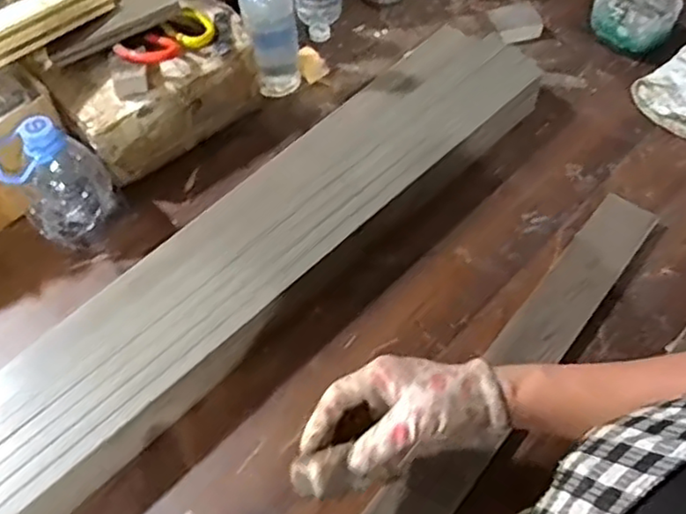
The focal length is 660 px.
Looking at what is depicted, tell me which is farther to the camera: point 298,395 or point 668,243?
point 668,243

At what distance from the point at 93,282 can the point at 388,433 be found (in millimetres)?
405

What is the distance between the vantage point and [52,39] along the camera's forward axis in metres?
0.730

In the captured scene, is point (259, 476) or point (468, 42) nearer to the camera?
point (259, 476)

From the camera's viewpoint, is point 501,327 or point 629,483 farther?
point 501,327

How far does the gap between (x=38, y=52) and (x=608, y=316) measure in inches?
26.23

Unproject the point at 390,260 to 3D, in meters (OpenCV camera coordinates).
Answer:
(0.052, 0.004, 0.722)

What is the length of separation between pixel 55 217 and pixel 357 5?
519mm

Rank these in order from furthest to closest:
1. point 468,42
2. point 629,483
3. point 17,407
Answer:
point 468,42
point 17,407
point 629,483

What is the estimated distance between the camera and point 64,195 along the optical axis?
2.265ft

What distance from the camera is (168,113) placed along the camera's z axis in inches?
29.47

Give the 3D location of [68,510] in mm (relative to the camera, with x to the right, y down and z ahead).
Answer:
(-229, 213, 558)

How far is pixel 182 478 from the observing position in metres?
0.593

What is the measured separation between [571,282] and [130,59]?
529mm

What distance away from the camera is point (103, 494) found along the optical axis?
571mm

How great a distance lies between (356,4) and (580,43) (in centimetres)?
31.7

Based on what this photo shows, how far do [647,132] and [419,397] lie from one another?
52.6 centimetres

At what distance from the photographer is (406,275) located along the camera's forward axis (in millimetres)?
723

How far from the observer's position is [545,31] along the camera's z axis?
0.901 m

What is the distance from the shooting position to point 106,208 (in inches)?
28.61

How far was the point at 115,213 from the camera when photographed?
29.40 inches

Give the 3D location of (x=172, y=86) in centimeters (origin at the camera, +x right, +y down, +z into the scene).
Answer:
(-18.7, -18.6, 74.0)

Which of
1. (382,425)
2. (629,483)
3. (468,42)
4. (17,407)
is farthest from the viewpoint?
(468,42)
